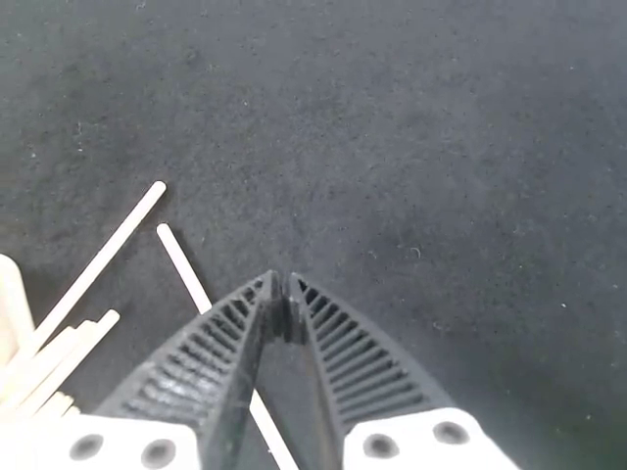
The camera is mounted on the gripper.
Camera distance of the point at <261, 241> in cm? Roughly is fine.
20
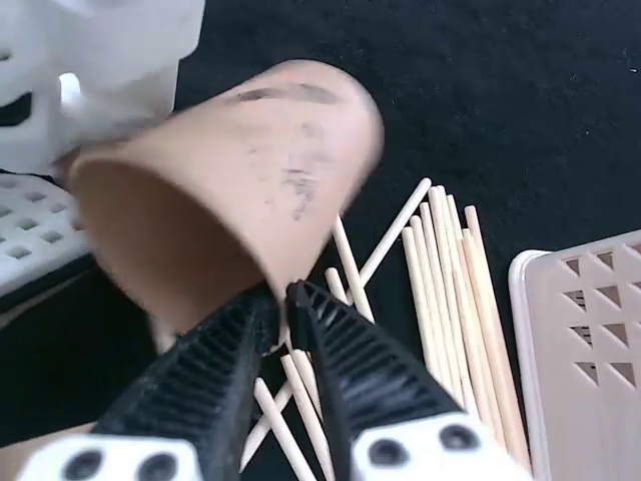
Camera distance of the wooden chopsticks near <441, 272> in cm? Roughly is fine.
22
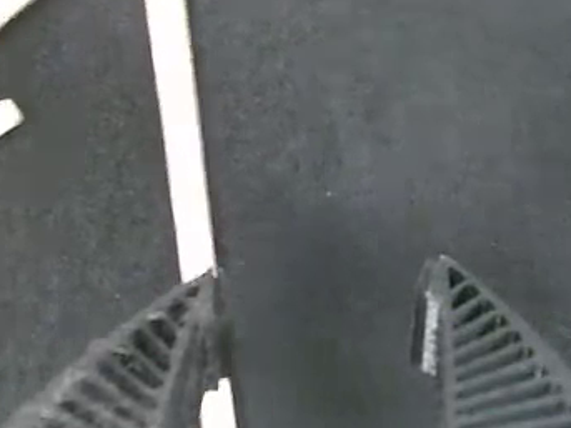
Camera distance of the single short wooden chopstick near <178, 107> in cm? Roughly is fine.
17
